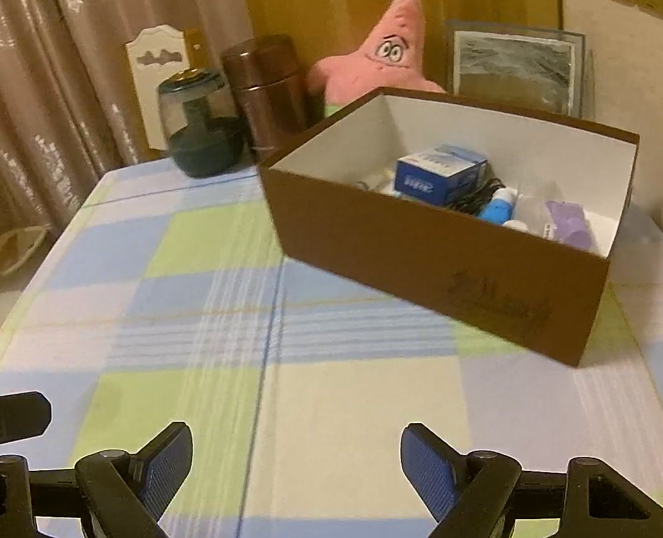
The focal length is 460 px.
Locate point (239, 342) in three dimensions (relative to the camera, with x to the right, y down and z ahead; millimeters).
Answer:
(-88, 70, 443)

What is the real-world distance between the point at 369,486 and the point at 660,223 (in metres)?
0.471

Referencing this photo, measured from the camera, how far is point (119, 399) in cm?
40.3

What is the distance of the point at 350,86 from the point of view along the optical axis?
0.626 meters

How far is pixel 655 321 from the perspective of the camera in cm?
37.2

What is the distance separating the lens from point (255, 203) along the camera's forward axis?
636mm

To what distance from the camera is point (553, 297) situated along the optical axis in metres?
0.328

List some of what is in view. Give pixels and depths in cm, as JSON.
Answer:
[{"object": "brown cardboard box", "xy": [430, 257], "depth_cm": 38.8}, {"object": "blue tube", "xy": [496, 208], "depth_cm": 50.0}, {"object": "purple bottle", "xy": [570, 221], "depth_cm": 41.7}, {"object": "blue-and-white carton", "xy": [440, 177], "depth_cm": 48.5}]

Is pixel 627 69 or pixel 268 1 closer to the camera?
pixel 627 69

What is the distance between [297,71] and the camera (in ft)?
2.127

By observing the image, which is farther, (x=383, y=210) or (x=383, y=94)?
(x=383, y=94)

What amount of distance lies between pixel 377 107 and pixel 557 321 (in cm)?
37.9

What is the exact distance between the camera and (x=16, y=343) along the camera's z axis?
1.604ft

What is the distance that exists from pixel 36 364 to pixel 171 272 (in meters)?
0.199

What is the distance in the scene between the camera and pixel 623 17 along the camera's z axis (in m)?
0.454

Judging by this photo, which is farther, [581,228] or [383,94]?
[383,94]

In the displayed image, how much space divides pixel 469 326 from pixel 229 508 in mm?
257

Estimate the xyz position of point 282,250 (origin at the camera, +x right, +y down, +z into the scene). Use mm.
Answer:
(-55, -21, 529)
